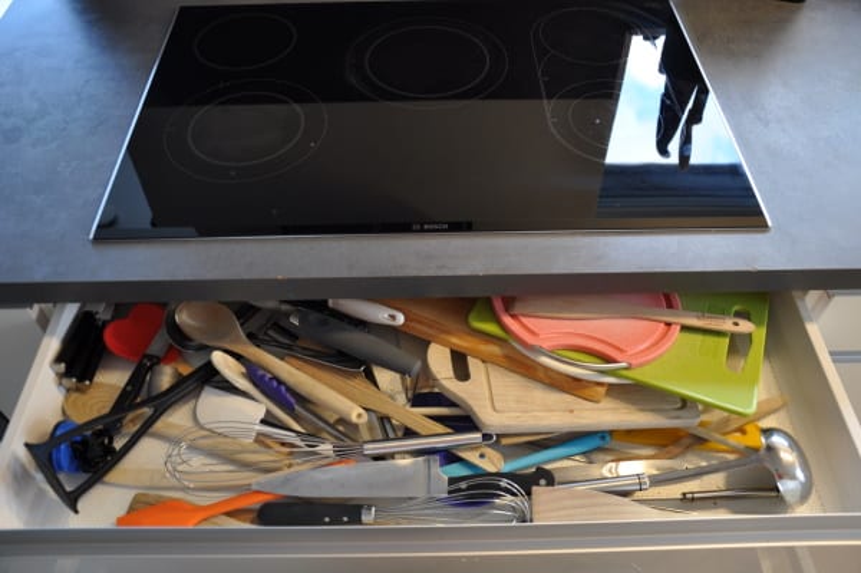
The range from the camera to the stainless ladle is 107 cm.
The distance between the lens and the wooden spoon at (x=237, y=342) is 112 cm.
Measured from the camera, the kitchen utensil at (x=277, y=455) is 110 cm away.
